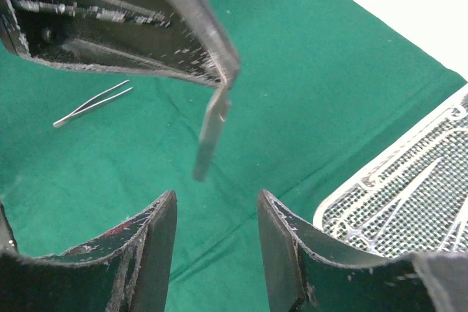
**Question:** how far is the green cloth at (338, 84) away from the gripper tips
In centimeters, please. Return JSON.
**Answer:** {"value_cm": 29.6}

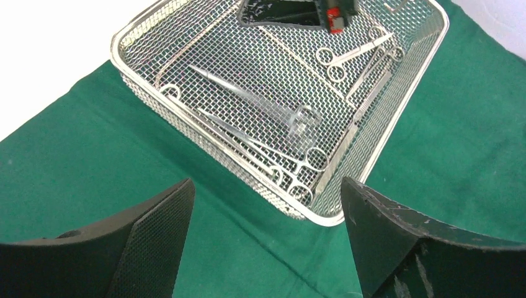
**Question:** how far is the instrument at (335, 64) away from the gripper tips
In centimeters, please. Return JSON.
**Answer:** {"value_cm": 25.8}

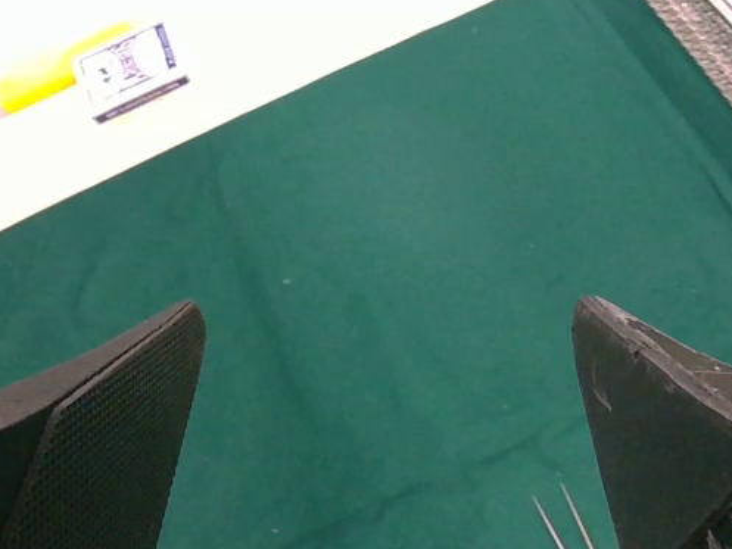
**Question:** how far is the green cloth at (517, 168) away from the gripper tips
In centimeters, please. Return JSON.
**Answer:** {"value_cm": 31.3}

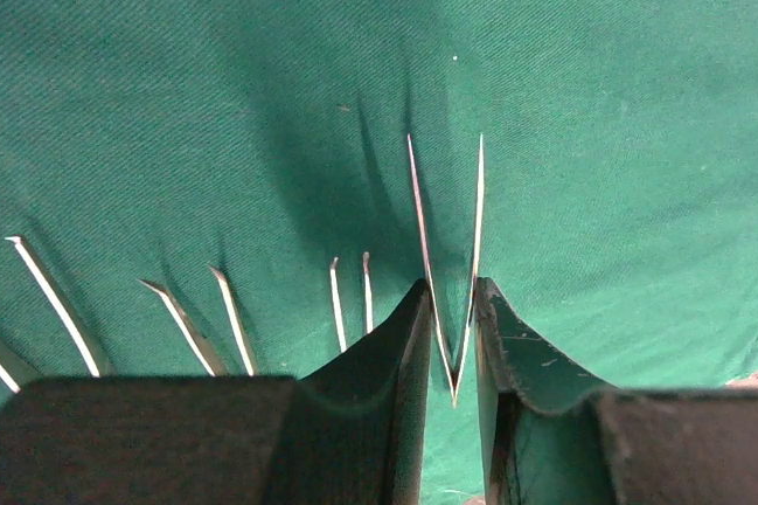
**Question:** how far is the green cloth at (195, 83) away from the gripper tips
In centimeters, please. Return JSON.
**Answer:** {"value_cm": 8.7}

